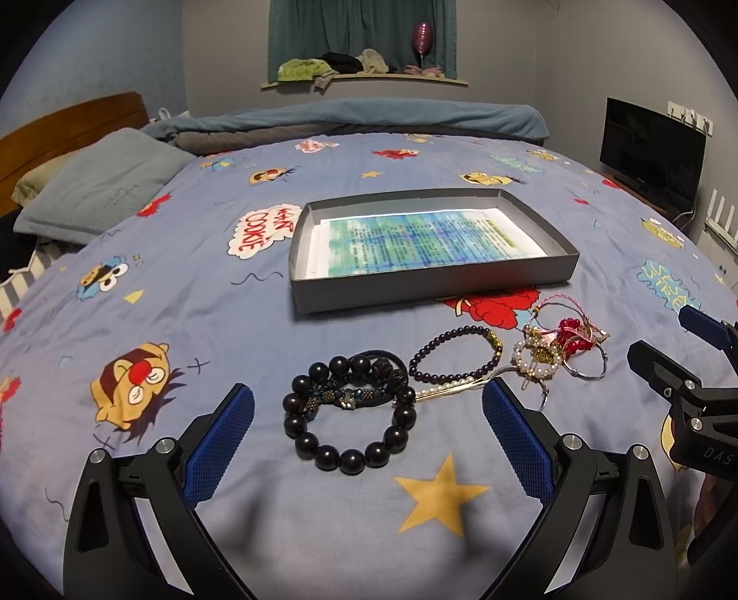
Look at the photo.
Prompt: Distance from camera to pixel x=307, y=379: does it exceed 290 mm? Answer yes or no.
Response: No.

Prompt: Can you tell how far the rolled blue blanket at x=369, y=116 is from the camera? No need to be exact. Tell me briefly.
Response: The camera is 957 mm from the rolled blue blanket at x=369, y=116.

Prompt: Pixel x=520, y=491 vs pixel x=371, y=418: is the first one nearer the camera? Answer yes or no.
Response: Yes.

